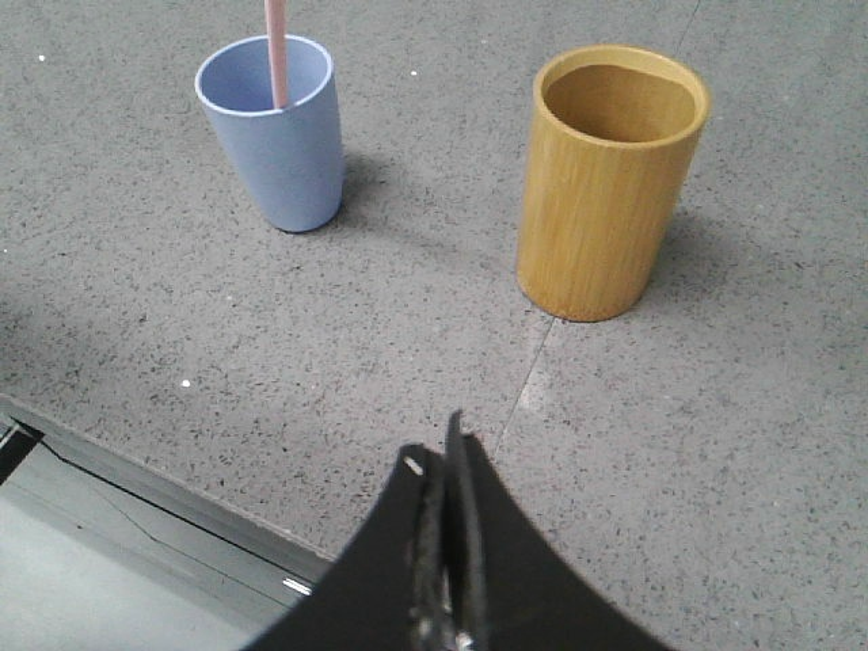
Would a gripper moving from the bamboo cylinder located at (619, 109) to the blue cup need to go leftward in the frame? yes
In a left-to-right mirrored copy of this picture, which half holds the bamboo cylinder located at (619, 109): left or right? left
